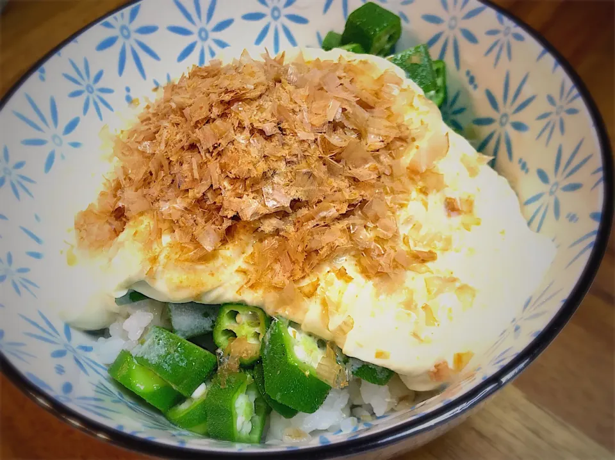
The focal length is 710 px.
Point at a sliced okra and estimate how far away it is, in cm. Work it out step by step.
Position in the image: (293, 367)
Endpoints: (278, 319), (308, 412)
Span in pixels = √((308 - 278)² + (412 - 319)²) = 98 px
Real span ≈ 2.1 cm
Depth = focal length × real span / span in pixels = 710 × 2.1 / 98 = 15.2 cm
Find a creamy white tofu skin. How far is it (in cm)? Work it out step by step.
Position in the image: (360, 302)
Endpoints: (65, 314), (553, 256)
Span in pixels = √((553 - 65)² + (314 - 256)²) = 491 px
Real span ≈ 10.8 cm
Depth = focal length × real span / span in pixels = 710 × 10.8 / 491 = 15.6 cm
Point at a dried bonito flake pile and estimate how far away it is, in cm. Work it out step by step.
Position in the image: (277, 167)
Endpoints: (107, 183), (444, 154)
Span in pixels = √((444 - 107)² + (183 - 154)²) = 338 px
Real span ≈ 7.6 cm
Depth = focal length × real span / span in pixels = 710 × 7.6 / 338 = 16.0 cm
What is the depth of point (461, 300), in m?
0.155
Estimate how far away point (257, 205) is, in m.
0.155
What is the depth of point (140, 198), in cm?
16.2
